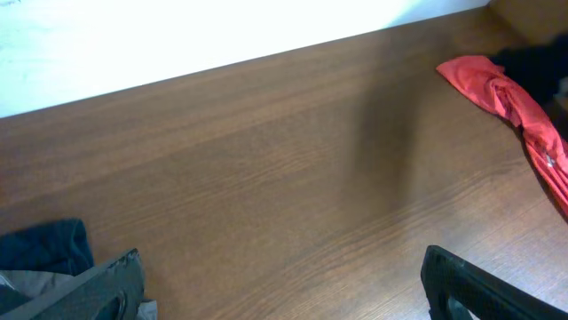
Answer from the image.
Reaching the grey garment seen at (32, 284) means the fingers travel 0.276m left, 0.186m down and 0.149m forward.
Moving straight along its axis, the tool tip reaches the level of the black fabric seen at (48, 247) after 0.194m.
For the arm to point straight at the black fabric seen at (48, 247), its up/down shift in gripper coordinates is 0.176m down.
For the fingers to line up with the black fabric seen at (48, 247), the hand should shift 0.289m left.
